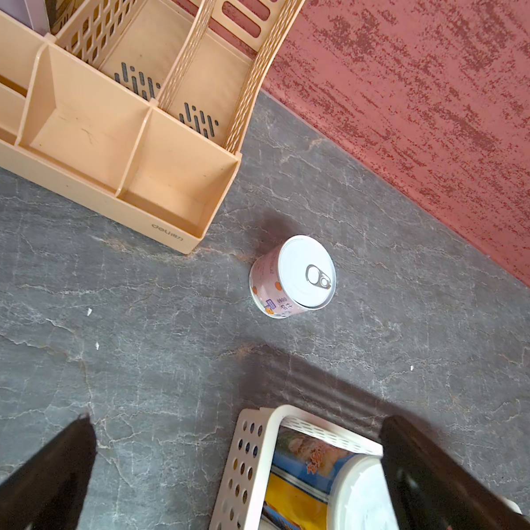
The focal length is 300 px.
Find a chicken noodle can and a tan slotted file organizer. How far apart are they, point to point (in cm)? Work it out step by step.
Chicken noodle can: at (292, 274), depth ~ 30.2 cm
Tan slotted file organizer: at (109, 109), depth ~ 24.9 cm
Gap in the image plane ~ 20.9 cm
Depth gap = 30.2 - 24.9 = 5.3 cm
Total distance = sqrt(gap in the image plane**2 + depth gap**2) = sqrt(20.9**2 + 5.3**2) = 21.6 cm
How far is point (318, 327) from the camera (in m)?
0.374
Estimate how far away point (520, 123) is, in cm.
41.7
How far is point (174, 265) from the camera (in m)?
0.312
